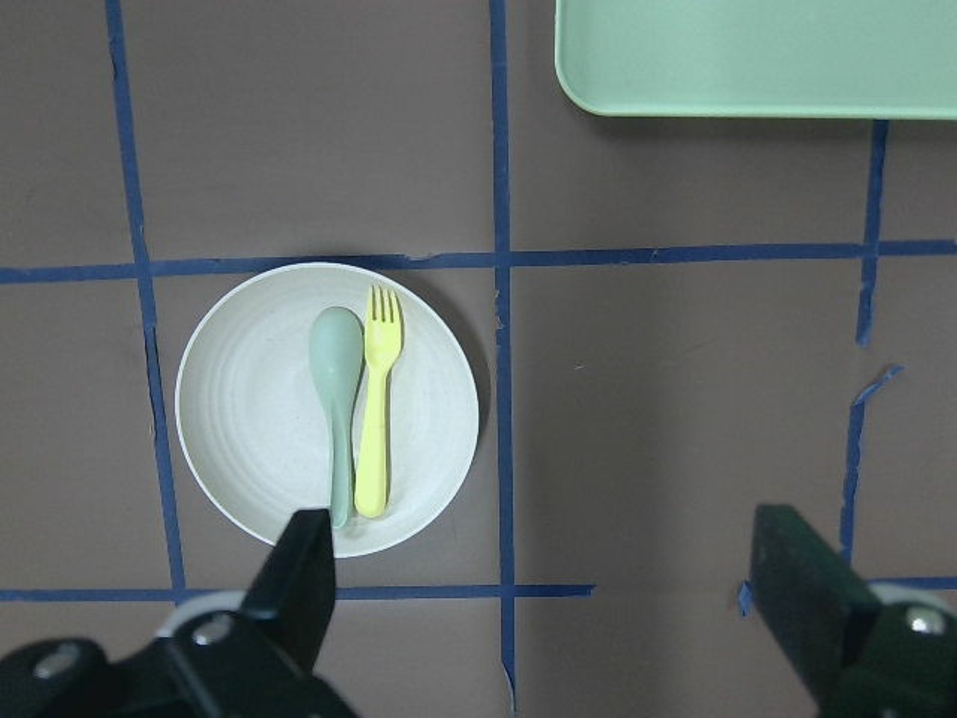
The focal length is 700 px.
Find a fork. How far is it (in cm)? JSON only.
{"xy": [383, 313], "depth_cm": 45.9}
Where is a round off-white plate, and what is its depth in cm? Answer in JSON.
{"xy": [250, 422], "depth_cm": 48.3}
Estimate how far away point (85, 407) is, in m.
0.48
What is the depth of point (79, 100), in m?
0.44
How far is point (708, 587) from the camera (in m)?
0.50
